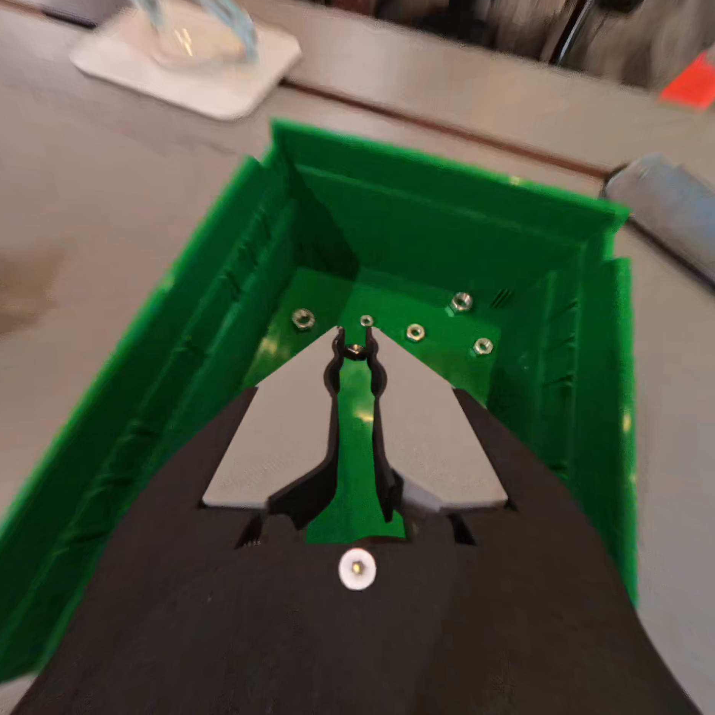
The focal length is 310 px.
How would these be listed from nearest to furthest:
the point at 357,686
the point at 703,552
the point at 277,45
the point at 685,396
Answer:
the point at 357,686, the point at 703,552, the point at 685,396, the point at 277,45

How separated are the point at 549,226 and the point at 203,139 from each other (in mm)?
342

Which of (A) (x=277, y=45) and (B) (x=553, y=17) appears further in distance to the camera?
(B) (x=553, y=17)

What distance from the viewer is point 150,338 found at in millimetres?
139

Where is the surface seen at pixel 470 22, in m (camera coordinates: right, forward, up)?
(0.616, 1.706, 1.855)

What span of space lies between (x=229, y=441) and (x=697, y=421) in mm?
331

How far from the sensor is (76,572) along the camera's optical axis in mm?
132

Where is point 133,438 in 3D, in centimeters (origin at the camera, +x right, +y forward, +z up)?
(-10.6, 14.3, -3.8)

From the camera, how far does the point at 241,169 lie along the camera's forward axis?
16.8 centimetres

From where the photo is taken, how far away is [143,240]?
27.1 centimetres

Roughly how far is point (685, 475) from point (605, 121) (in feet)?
1.270

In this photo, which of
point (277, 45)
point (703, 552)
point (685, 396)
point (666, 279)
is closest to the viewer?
point (703, 552)

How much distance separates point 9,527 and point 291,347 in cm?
16.6

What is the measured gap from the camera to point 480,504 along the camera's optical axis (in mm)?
64

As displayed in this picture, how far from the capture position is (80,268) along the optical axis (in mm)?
258

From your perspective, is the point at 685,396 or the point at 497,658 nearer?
the point at 497,658

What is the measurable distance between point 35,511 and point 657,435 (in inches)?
14.20

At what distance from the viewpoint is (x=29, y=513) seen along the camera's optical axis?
0.109 metres

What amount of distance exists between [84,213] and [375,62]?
37.2cm

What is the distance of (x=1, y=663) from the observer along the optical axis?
0.112 m

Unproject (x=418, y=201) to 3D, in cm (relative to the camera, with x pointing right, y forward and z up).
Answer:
(3.9, 19.9, 10.1)

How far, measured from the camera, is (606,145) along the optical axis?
0.344m

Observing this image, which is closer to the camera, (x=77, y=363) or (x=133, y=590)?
(x=133, y=590)
